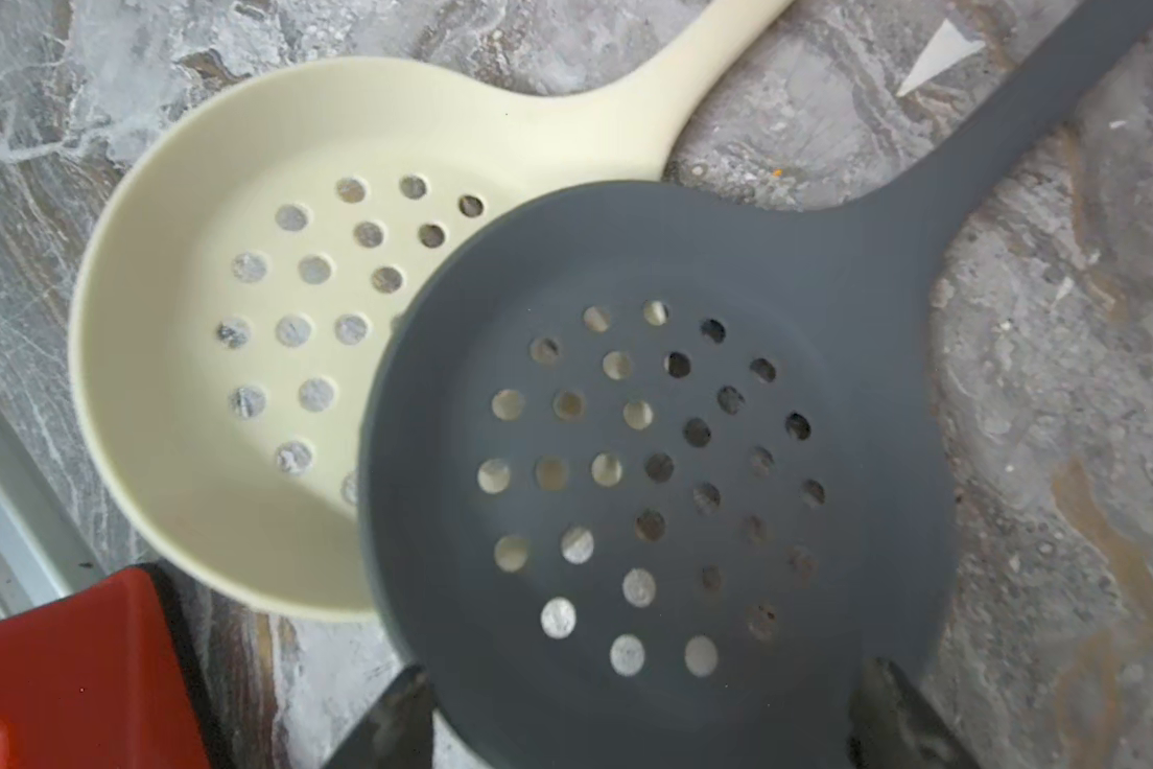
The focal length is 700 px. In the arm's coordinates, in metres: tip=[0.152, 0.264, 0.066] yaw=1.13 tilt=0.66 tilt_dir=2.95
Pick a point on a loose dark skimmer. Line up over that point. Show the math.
Loose dark skimmer: pixel (658, 490)
Going straight down, the gripper lands at: (678, 662)
Gap right in the image ≈ -0.005 m
Gap up in the image ≈ 0.025 m
Image right, in the arm's axes = (cos(yaw), sin(yaw)) = (cos(1.13), sin(1.13)) = (0.427, 0.904)
Image up, in the arm's axes = (-sin(yaw), cos(yaw)) = (-0.904, 0.427)
Move = gap right · image right + gap up · image up = -0.005 · (0.427, 0.904) + 0.025 · (-0.904, 0.427) = (-0.025, 0.006) m
Target = tip + move = (0.152, 0.264) + (-0.025, 0.006) = (0.127, 0.270) m
Distance to move = √((-0.025)² + 0.006²) = 0.026 m
Lined up already (within 0.02 m)? 0.026 ≥ 0.02, so no
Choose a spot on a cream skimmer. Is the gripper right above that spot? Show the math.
Cream skimmer: pixel (234, 336)
Going straight down, the gripper lands at: (678, 662)
Gap right in the image ≈ -0.088 m
Gap up in the image ≈ 0.051 m
Image right, in the arm's axes = (cos(yaw), sin(yaw)) = (cos(1.13), sin(1.13)) = (0.427, 0.904)
Image up, in the arm's axes = (-sin(yaw), cos(yaw)) = (-0.904, 0.427)
Move = gap right · image right + gap up · image up = -0.088 · (0.427, 0.904) + 0.051 · (-0.904, 0.427) = (-0.084, -0.058) m
Target = tip + move = (0.152, 0.264) + (-0.084, -0.058) = (0.068, 0.206) m
Distance to move = √((-0.084)² + (-0.058)²) = 0.102 m
Lined up (within 0.02 m)? 0.102 ≥ 0.02, so no
